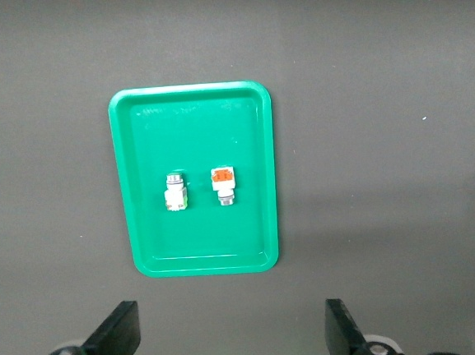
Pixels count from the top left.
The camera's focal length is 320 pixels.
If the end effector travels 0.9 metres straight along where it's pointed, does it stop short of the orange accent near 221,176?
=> No.
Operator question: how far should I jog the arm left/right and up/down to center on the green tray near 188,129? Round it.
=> Left 0.10 metres and up 0.15 metres.
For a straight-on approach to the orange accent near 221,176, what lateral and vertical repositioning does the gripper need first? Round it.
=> Left 0.05 metres and up 0.07 metres.
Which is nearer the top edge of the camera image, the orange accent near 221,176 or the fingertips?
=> The orange accent near 221,176.
